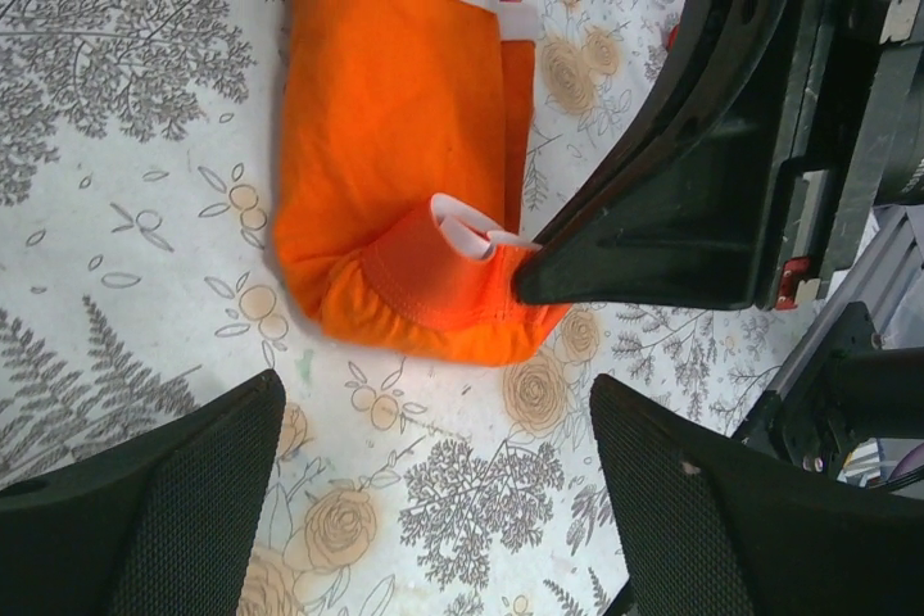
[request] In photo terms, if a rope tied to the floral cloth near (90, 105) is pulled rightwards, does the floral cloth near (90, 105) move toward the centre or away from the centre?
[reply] toward the centre
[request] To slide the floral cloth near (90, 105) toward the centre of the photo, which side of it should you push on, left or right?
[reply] left
